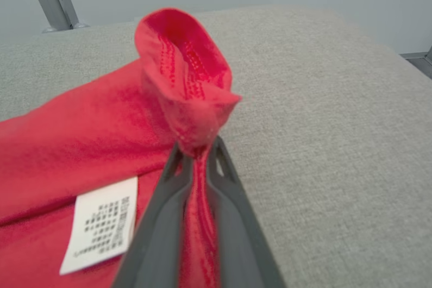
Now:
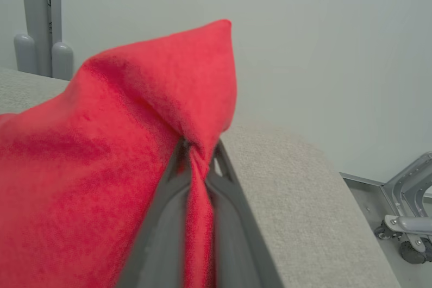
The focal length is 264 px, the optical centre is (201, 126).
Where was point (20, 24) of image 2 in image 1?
[43, 22]
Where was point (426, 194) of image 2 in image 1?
out of view
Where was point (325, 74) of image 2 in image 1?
out of view
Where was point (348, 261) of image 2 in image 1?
[362, 59]
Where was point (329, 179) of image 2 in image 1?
[335, 18]
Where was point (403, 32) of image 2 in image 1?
out of view
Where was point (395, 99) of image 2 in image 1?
out of view
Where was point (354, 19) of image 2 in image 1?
out of view
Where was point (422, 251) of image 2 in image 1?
out of view
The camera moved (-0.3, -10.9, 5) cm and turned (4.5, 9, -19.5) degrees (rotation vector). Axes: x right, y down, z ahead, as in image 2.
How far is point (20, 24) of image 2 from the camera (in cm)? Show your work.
Same point in image 1: (43, 22)
Lens distortion: small
Corrected for the turn = (43, 22) rotated by (-4.5, -9, 19.5) degrees = (34, -20)
Disparity in y = -20 − 24 = -44 px
Pixels from centre = -20 − 126 = -146 px
Depth = (focal length × move down − pixels from centre × move ahead) ÷ disparity = (264 × (-10.9) − (-146) × 5) ÷ (-44) = (-2877.6 − (-730)) ÷ (-44) = -2147.6 ÷ (-44) = 48.8 cm
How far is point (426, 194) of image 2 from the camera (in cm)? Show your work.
Same point in image 1: out of view, so can't triangulate
Depth by eye ≈ 77.2 cm
